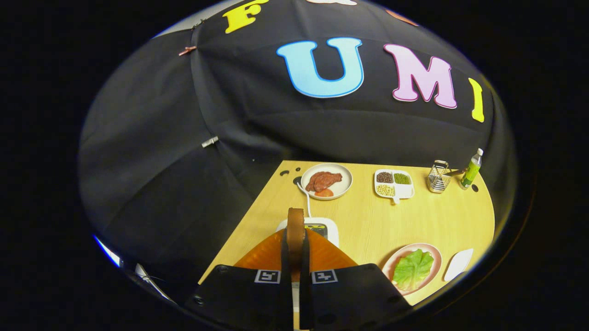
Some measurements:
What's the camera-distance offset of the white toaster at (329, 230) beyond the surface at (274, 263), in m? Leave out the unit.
0.170
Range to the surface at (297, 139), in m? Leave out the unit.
0.697
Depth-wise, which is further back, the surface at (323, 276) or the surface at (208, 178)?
surface at (208, 178)
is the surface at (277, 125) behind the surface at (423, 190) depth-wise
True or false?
True.
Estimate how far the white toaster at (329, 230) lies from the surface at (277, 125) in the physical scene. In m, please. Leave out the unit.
0.574
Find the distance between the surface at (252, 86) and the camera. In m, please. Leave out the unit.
0.537
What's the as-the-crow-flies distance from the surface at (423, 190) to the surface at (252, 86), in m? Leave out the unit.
0.848
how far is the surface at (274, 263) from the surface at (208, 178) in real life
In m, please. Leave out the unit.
0.735
